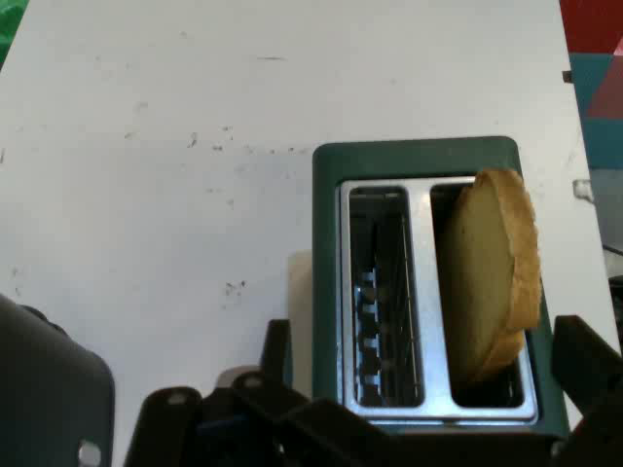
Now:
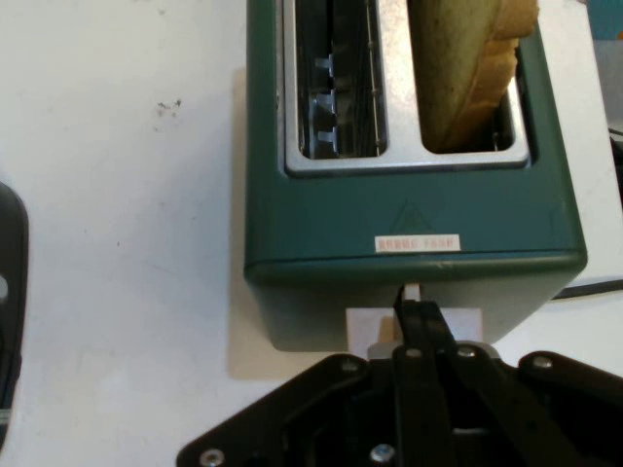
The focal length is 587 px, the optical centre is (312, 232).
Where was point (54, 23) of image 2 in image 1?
[141, 209]
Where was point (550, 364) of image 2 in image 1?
out of view
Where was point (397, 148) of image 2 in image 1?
[432, 400]
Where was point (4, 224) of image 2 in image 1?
[99, 398]
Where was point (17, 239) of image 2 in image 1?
[107, 409]
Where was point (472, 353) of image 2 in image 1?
out of view
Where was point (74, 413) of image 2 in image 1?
out of view
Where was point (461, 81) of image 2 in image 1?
[482, 342]
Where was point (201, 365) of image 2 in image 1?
out of view
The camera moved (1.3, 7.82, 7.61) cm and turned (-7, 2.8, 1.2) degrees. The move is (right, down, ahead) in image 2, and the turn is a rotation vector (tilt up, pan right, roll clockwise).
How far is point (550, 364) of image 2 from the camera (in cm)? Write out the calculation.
Same point in image 1: out of view, so can't triangulate
Depth by eye ≈ 13.6 cm
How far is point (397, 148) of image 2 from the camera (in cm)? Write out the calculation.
Same point in image 1: (432, 400)
Lens distortion: small
With the camera's turn undone = (432, 400) rotated by (7, -2.8, -1.2) degrees = (402, 321)
Shift in y = 321 - 148 = 173 px
Pixels from centre = 321 - 232 = 89 px
Depth = (focal length * move down - pixels from centre * move ahead) / shift = (587 * 7.82 - 89 * 7.61) / 173 = (4590.34 - 677.29) / 173 = 3913.05 / 173 = 22.6 cm
